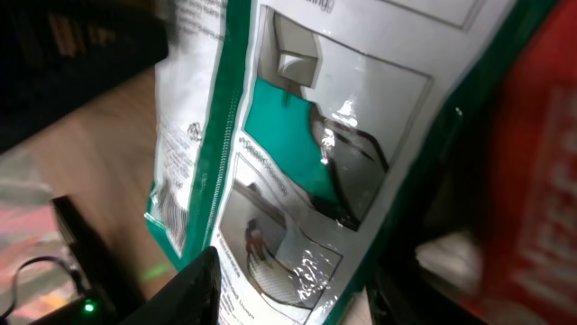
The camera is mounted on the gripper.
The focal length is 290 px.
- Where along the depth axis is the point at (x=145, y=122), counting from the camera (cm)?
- 18.2cm.
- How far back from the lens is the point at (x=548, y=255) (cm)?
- 6.5cm.
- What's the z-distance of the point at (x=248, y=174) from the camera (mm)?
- 103mm.
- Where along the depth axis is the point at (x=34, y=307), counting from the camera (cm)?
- 87.2cm.
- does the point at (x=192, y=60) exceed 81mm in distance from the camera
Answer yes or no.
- Yes.
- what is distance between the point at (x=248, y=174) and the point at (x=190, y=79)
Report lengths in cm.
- 5.3cm.
